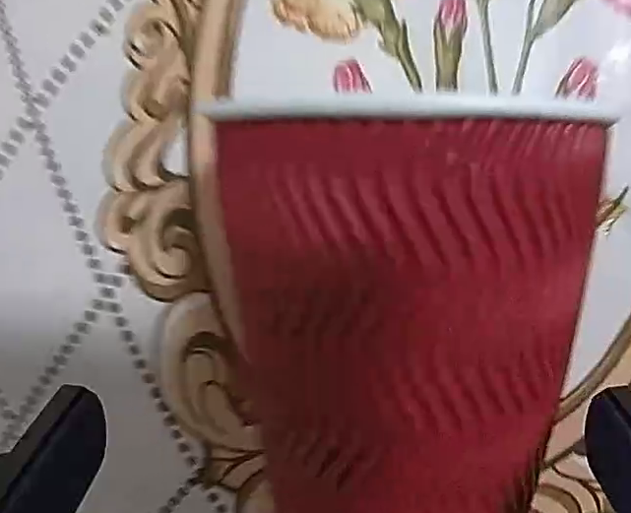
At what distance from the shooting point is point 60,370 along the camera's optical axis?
6.87 inches

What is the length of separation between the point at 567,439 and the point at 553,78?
0.348 ft

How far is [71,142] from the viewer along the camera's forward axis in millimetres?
170

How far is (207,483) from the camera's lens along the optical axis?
17.3cm

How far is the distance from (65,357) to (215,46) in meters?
0.10

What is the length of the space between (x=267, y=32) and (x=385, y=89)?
3.7 cm

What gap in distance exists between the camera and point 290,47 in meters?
0.16

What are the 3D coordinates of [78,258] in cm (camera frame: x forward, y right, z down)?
(17.2, -7.1, 0.1)

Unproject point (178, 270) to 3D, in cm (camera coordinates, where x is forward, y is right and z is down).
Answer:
(16.9, -3.9, 0.4)

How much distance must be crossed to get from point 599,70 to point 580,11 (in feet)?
0.06

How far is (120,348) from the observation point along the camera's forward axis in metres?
0.17

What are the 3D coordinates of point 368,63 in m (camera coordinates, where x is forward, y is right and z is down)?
(0.161, 0.015, -0.053)

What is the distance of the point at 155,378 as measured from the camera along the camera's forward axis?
0.17m

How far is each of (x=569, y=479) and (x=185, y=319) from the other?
124 millimetres

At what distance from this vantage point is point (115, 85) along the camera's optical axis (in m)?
0.17

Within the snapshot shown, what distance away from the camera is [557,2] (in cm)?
15.5

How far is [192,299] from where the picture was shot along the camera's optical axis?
16.9 cm
